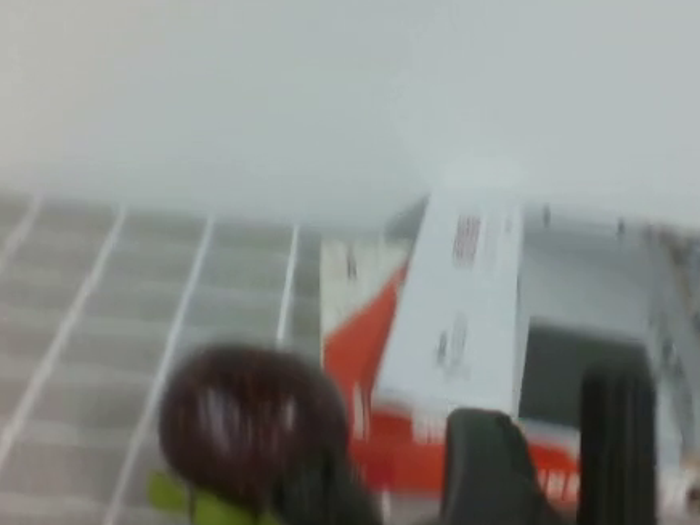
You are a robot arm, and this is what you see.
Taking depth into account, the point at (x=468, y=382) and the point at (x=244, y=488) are 11.3 cm apart.
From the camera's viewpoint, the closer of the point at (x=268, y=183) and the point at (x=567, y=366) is the point at (x=567, y=366).
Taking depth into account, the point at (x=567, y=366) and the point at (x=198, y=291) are 19.6 cm apart.
